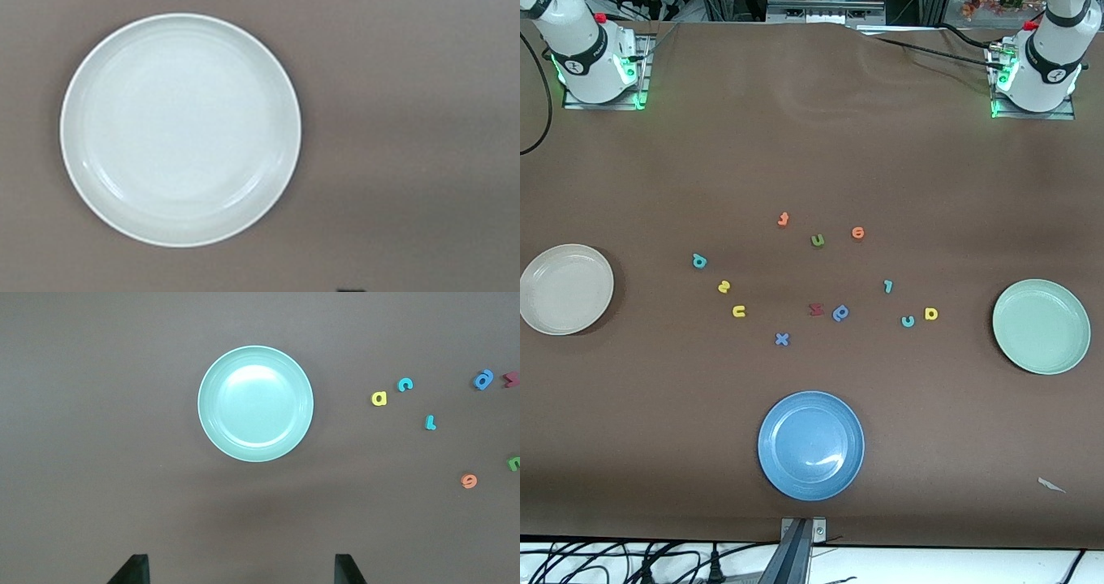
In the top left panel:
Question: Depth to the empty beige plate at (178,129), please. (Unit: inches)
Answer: 21.6 inches

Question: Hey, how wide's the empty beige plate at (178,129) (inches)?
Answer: 7.8 inches

